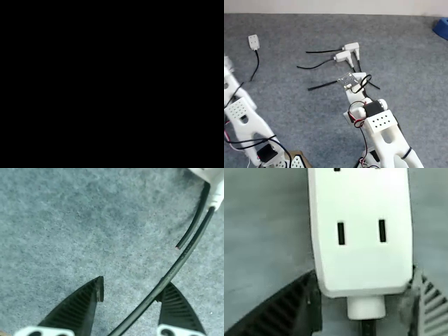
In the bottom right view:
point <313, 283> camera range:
4.9 inches.
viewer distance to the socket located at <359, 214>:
4.7 inches.
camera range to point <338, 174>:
4.8 inches.
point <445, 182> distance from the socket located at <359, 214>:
2.1 inches.
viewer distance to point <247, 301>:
6.3 inches.
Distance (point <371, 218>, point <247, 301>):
2.7 inches.
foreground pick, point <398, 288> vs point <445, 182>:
Point <398, 288>.
